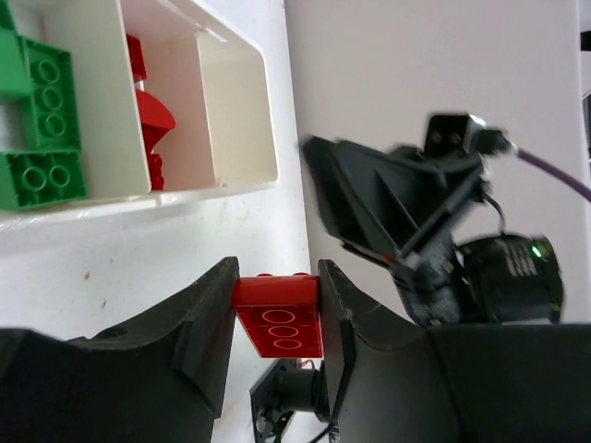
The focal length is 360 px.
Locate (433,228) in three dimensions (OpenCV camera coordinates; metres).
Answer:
(0.094, 0.001, 0.248)

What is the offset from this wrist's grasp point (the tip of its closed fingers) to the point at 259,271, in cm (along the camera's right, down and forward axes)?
(-5.1, 5.2, 39.5)

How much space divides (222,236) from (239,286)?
314mm

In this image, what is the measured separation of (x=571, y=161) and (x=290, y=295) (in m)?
0.766

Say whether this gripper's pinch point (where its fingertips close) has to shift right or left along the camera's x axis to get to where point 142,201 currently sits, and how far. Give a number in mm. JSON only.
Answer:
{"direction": "left", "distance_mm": 77}

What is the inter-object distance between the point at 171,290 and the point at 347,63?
63.7cm

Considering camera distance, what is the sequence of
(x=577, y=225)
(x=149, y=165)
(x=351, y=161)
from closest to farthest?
1. (x=351, y=161)
2. (x=149, y=165)
3. (x=577, y=225)

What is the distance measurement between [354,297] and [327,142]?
14.4 centimetres

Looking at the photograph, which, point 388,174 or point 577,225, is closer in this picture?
point 388,174

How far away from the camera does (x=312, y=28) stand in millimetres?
789

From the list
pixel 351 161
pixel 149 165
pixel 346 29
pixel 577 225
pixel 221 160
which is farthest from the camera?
pixel 346 29

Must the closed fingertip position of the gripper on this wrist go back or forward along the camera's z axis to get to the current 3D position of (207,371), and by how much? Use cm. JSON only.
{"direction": "back", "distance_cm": 5.8}

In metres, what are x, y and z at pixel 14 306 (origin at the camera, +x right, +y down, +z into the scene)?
(-0.168, 0.048, 0.212)

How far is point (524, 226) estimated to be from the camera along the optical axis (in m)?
0.708

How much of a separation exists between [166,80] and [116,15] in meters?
0.093

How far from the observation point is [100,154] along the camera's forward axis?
237mm

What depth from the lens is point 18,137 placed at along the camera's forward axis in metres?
0.217

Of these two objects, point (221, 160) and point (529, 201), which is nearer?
point (221, 160)

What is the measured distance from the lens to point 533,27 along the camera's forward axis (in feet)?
2.194

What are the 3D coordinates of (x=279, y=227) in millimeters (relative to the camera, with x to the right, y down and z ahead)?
(-32, 1, 635)

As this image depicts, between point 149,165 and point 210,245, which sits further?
point 210,245

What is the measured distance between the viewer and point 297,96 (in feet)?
2.665

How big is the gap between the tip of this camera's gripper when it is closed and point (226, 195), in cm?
14.3

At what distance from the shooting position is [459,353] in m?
0.033

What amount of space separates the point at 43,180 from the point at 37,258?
5.3 cm

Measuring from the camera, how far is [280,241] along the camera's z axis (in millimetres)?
635

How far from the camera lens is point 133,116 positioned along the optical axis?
22.4cm
